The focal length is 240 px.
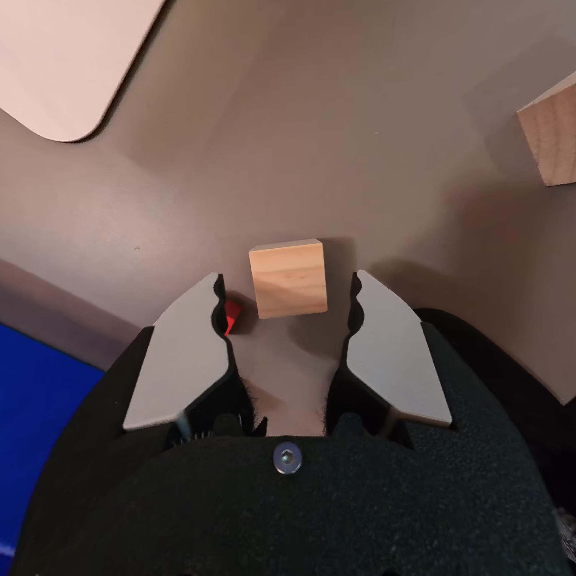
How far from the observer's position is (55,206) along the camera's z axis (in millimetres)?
158

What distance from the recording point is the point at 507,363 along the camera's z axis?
0.548 feet

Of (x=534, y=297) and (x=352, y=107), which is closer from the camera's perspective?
(x=352, y=107)

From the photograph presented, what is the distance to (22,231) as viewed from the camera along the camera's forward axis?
16.2 centimetres

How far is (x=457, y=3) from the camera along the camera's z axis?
132 mm

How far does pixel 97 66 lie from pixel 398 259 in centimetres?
21.2

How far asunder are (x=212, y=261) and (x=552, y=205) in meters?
0.227

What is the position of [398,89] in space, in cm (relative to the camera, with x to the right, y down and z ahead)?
(6.5, -11.5, 14.2)

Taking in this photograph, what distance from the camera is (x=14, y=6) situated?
0.129 metres

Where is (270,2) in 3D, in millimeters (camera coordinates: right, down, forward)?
(-9, -154, 132)

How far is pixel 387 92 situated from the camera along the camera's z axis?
14.2 cm

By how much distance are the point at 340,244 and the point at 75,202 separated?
175mm

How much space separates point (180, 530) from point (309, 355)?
0.490 ft

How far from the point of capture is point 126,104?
14.4 centimetres

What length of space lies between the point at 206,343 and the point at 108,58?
6.73 inches

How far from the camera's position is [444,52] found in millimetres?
137

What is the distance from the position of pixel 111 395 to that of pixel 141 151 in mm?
147

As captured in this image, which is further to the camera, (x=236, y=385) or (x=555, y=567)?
(x=236, y=385)

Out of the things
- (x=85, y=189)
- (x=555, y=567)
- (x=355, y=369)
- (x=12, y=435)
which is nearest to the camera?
(x=555, y=567)

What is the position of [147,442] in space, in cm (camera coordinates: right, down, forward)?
(-3.3, 3.6, 5.6)

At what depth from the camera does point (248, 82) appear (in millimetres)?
141

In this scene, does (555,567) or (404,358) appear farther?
(404,358)

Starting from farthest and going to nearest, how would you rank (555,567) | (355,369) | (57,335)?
(57,335) > (355,369) > (555,567)
